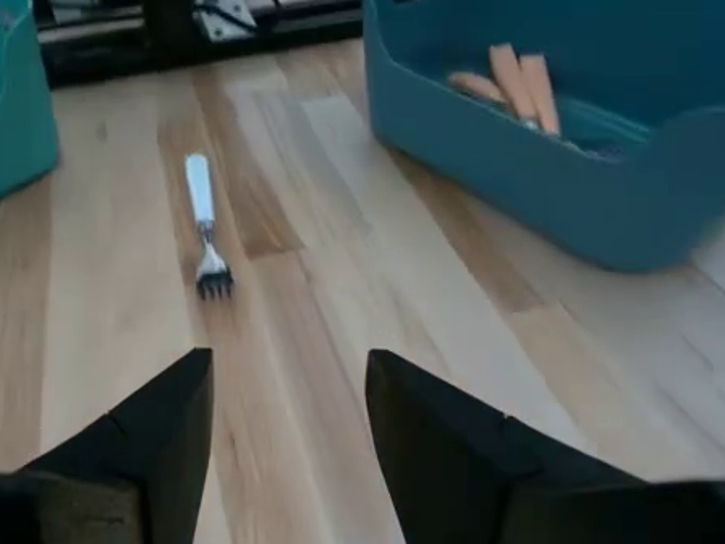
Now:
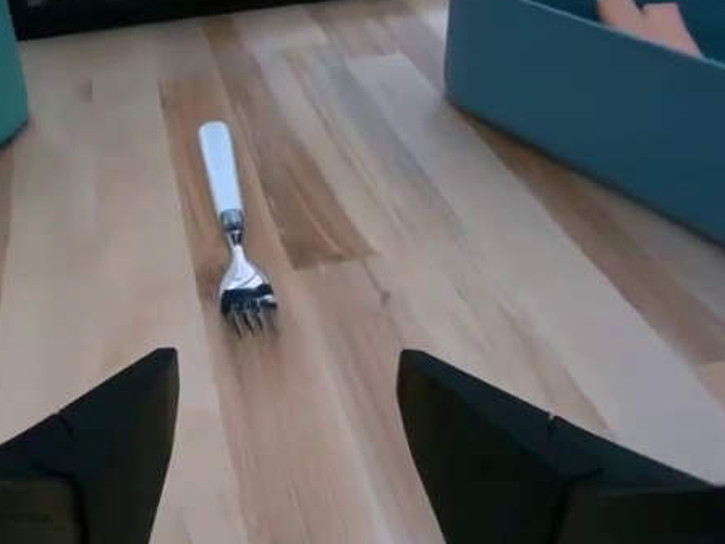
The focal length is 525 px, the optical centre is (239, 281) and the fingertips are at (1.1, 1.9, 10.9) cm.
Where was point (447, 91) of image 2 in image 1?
[370, 126]
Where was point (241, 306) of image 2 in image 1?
[210, 285]
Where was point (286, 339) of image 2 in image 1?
[240, 307]
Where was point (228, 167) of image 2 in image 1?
[206, 189]
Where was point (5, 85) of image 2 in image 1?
[44, 133]
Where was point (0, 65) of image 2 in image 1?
[42, 121]
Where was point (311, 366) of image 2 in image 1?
[255, 323]
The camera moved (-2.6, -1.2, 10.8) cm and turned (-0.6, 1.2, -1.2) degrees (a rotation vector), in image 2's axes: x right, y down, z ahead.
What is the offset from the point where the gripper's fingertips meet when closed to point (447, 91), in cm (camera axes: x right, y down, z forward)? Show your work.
Match in image 1: (370, 126)
Lens distortion: small
With the camera's turn undone = (370, 126) rotated by (0.6, -1.2, 1.2) degrees = (362, 123)
Parallax in x = 362 − 447 = -85 px
Pixels from centre = 362 − 239 = 123 px
Depth = (focal length × move right − pixels from centre × move ahead) / parallax = (525 × (-2.6) − 123 × 10.8) / (-85) = (-1365 − 1328.4) / (-85) = -2693.4 / (-85) = 31.7 cm
Right of the camera = (x − centre x) × depth / focal length = (447 − 239) × 31.7 / 525 = 12.6 cm
Down from the camera = (y − centre y) × depth / focal length = (91 − 281) × 31.7 / 525 = -11.5 cm
Offset = (right, down, depth) − fingertips = (12.6, -11.5, 31.7) − (1.1, 1.9, 10.9) = (11.5, -13.4, 20.8) cm
Between the fingers? no
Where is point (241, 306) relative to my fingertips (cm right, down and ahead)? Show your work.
Match in image 1: (210, 285)
Lens distortion: small
With the camera's turn undone = (210, 285) rotated by (0.6, -1.2, 1.2) degrees = (199, 279)
Parallax in x = 199 − 241 = -42 px
Pixels from centre = 199 − 239 = -40 px
Depth = (focal length × move right − pixels from centre × move ahead) / parallax = (525 × (-2.6) − (-40) × 10.8) / (-42) = (-1365 − (-432)) / (-42) = -933 / (-42) = 22.2 cm
Right of the camera = (x − centre x) × depth / focal length = (241 − 239) × 22.2 / 525 = 0.1 cm
Down from the camera = (y − centre y) × depth / focal length = (306 − 281) × 22.2 / 525 = 1.1 cm
Offset = (right, down, depth) − fingertips = (0.1, 1.1, 22.2) − (1.1, 1.9, 10.9) = (-1.0, -0.8, 11.3) cm
Between the fingers? no
